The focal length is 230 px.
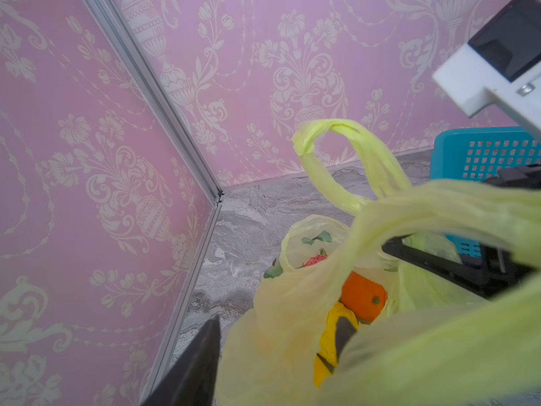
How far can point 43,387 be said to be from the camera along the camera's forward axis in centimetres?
29.1

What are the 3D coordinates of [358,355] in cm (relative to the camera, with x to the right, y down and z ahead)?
(2.8, 4.6, 7.3)

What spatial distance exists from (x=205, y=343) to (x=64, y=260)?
367 millimetres

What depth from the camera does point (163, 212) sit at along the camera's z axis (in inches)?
20.38

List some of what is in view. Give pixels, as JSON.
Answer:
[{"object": "plastic bag", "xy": [482, 210]}]

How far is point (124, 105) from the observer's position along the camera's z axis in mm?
460

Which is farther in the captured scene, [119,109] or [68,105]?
[119,109]

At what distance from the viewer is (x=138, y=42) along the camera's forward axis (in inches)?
18.59

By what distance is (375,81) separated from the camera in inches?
18.45

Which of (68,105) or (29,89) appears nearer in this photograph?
(29,89)

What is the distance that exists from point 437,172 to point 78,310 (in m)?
0.56

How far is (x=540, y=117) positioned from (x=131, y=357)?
549mm

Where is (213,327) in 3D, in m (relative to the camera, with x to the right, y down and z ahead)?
(-0.021, 0.044, 0.088)

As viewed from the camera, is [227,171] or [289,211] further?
[227,171]

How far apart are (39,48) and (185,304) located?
446 mm

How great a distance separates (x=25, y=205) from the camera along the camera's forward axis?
29.7 centimetres

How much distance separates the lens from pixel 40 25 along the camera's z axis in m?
0.34

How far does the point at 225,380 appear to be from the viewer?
0.23 metres
